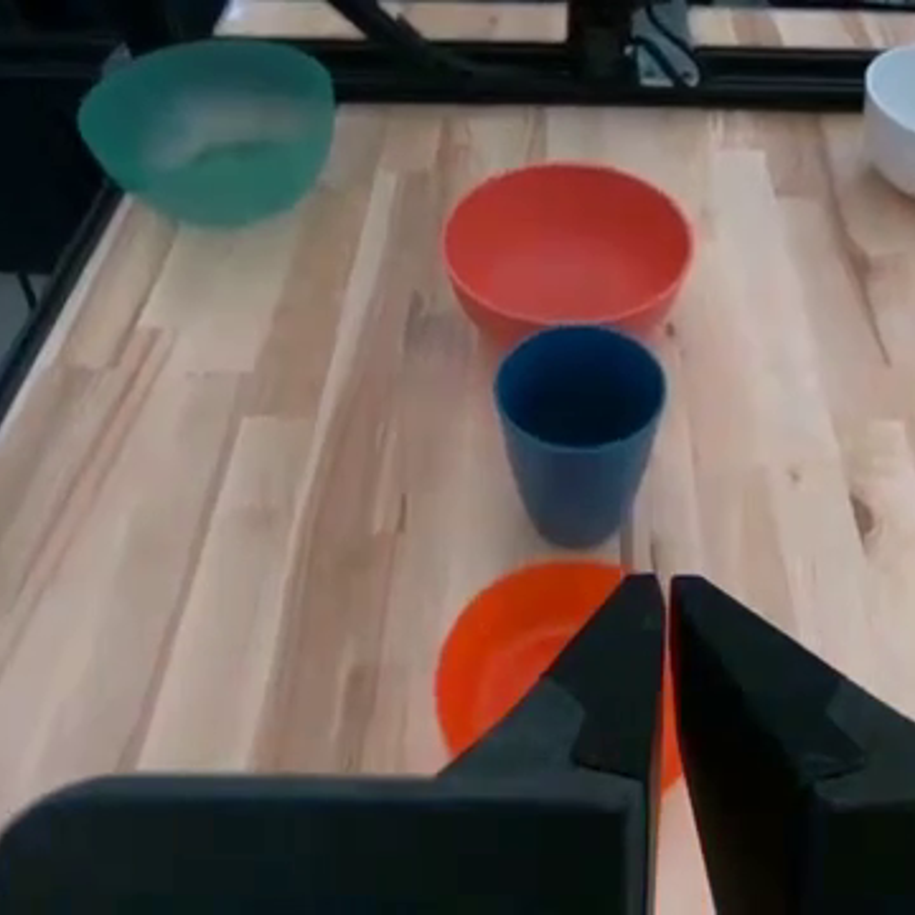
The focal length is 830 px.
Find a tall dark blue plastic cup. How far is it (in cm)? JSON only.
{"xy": [583, 377], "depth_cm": 41.2}
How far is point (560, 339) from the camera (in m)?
0.40
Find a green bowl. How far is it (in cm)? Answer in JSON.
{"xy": [204, 123], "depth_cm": 63.5}
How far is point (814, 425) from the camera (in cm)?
49.9
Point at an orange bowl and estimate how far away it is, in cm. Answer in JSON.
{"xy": [519, 621], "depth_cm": 39.6}
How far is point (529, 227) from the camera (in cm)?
54.3
